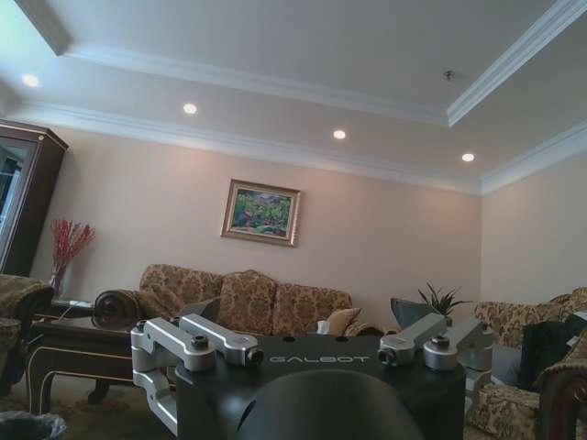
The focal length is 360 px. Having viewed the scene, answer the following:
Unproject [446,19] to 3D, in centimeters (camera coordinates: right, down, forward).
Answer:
(98.7, -127.8, 223.8)

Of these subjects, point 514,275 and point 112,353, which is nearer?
point 112,353

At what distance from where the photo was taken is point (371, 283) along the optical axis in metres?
3.771

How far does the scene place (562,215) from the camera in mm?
3023

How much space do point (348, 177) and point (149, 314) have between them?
250.1 cm

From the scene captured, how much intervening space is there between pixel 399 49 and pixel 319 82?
28.24 inches

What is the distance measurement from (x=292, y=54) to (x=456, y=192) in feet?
8.405

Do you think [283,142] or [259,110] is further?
[283,142]

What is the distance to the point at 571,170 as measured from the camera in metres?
3.009

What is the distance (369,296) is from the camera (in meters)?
3.736

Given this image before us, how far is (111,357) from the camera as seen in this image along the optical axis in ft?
5.029

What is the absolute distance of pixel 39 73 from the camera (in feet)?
10.578

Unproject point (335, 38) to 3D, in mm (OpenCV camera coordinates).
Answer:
(322, -1299, 2512)

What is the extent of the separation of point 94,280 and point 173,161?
1432 mm

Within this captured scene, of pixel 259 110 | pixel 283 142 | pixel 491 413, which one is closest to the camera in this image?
pixel 491 413

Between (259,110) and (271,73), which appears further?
(259,110)

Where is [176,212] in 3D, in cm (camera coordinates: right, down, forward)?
(-116.9, -10.2, 370.9)

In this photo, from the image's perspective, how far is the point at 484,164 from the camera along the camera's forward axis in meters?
3.830

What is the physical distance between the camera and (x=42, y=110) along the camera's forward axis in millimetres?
3768

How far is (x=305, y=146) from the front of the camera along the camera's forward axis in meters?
3.983

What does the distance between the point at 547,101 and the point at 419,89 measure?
93.7 cm

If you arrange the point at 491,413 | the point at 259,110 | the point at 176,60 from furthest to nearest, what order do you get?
the point at 259,110 → the point at 176,60 → the point at 491,413

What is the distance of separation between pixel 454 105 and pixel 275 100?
61.00 inches
